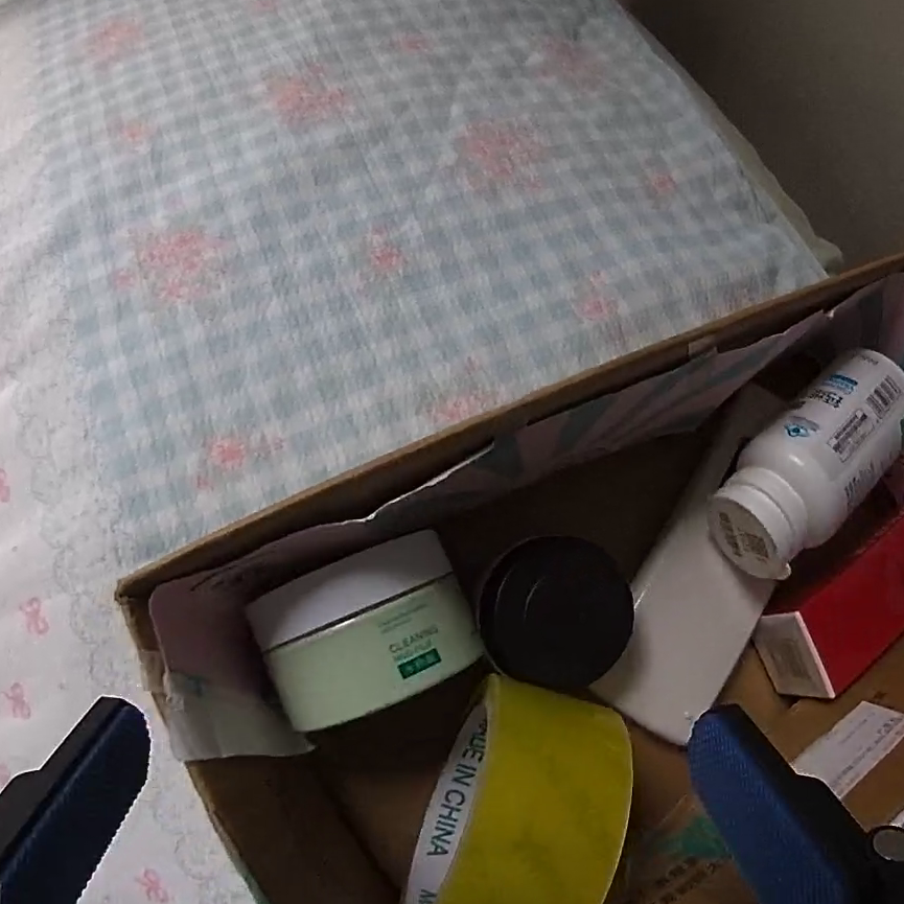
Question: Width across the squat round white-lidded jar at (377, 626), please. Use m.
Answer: That'd be about 0.043 meters.

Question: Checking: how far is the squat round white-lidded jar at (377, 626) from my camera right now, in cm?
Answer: Roughly 17.9 centimeters.

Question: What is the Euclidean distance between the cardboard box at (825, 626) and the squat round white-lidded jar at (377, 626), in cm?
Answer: I get 17.9 centimeters.

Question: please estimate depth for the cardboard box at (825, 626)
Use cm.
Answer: Close to 22.0 centimeters.

